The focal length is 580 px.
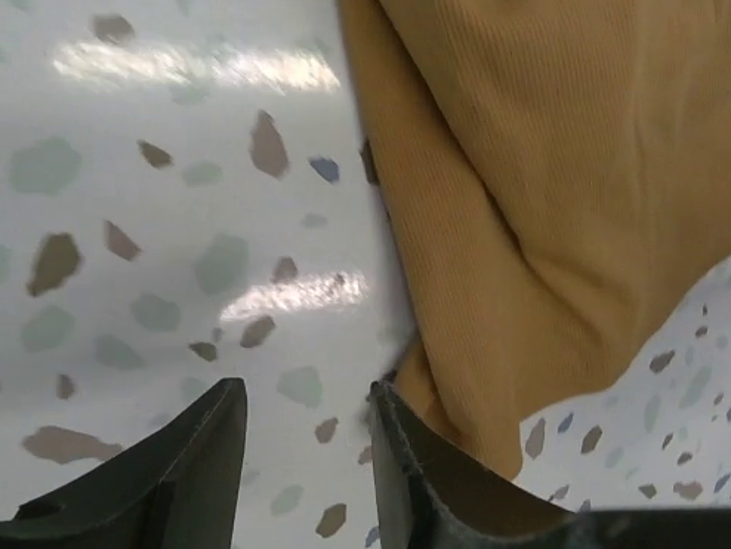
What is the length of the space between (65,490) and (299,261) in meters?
0.129

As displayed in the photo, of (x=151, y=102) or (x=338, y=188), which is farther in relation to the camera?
(x=338, y=188)

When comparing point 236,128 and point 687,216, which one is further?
point 687,216

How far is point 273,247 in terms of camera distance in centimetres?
19.4

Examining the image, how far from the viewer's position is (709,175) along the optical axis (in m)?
0.273

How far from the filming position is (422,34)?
175 mm

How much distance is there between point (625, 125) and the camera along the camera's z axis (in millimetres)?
206

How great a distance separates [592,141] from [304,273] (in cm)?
10.9

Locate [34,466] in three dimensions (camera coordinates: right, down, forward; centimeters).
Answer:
(-10.4, 6.0, 17.3)

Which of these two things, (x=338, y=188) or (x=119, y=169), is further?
(x=338, y=188)

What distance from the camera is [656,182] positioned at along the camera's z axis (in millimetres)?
251

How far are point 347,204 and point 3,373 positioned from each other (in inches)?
4.75

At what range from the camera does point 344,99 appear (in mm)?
195

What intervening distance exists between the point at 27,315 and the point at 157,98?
0.074m

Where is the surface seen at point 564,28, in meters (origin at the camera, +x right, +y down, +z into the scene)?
(0.060, -0.074, 0.179)

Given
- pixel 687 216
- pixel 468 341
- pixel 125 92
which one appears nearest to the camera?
pixel 125 92

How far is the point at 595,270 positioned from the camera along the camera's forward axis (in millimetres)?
236

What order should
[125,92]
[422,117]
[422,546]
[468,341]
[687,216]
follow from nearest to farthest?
[422,546] < [125,92] < [422,117] < [468,341] < [687,216]

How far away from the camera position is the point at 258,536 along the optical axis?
0.713ft

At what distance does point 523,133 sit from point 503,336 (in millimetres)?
80

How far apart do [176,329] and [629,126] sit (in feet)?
0.566

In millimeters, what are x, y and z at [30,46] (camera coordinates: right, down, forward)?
(-89, -61, 150)

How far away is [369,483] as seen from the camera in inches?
9.30
